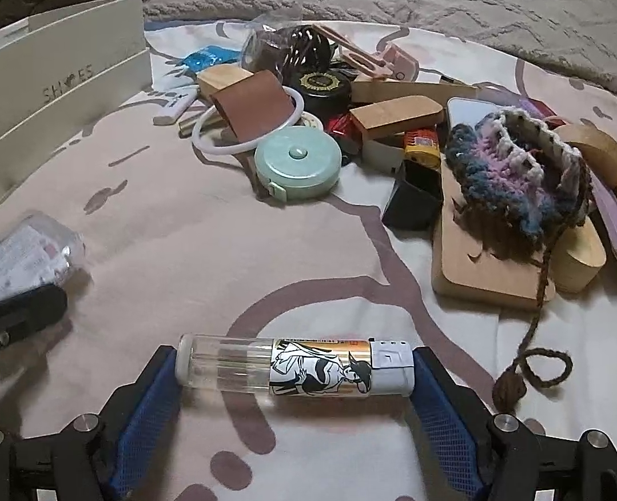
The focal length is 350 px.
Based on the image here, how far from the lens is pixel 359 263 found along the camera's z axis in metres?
0.162

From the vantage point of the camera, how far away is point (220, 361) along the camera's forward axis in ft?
0.358

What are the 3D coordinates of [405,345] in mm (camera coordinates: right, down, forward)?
(33, 32, 114)

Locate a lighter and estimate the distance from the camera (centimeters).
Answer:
[322,369], 10.7 centimeters

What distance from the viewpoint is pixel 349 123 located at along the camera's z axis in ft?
0.731

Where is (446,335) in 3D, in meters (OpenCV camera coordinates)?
(0.057, 0.035, 0.136)

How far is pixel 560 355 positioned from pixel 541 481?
0.080 m

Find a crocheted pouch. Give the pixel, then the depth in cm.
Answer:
(516, 175), 14.1 cm

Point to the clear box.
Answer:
(19,260)

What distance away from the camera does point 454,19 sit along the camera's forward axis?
0.551 m

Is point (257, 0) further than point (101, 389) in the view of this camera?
Yes

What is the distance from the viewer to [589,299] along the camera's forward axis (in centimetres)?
14.7

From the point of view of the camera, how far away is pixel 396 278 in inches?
6.16

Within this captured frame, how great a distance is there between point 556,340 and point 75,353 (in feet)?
0.712

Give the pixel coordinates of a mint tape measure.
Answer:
(296,169)

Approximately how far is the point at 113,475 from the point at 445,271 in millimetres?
140

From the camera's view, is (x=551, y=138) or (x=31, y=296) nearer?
(x=31, y=296)

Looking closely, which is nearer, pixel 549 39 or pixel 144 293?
pixel 144 293

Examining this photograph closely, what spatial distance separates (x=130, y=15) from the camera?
0.928ft

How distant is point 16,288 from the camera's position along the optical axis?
125mm

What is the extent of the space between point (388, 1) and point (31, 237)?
2.376 ft
